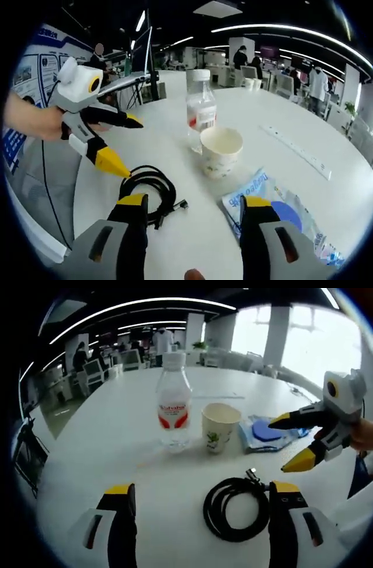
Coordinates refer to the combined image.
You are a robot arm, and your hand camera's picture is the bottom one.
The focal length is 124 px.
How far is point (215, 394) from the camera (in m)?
0.48
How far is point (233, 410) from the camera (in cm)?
23.0
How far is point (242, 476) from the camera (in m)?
0.21
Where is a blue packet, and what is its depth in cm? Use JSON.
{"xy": [267, 432], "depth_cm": 29.5}
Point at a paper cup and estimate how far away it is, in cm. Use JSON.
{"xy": [221, 427], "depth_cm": 19.6}
